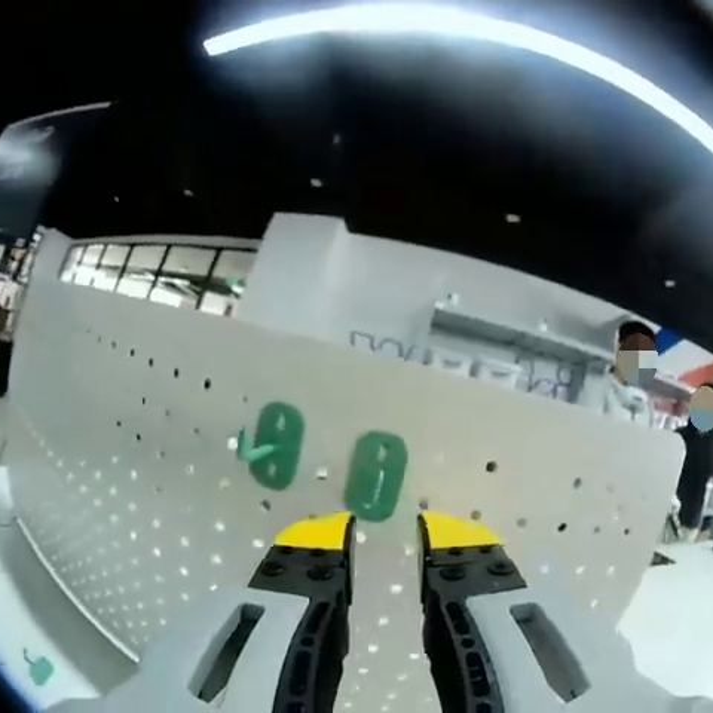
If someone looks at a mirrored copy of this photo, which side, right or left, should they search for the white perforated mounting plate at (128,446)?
Right.
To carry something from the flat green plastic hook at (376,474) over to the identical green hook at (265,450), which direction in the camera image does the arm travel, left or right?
Left.
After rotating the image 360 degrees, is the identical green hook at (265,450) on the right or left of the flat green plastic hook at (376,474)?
Left.
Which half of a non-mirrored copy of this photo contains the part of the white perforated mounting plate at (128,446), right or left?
Left.
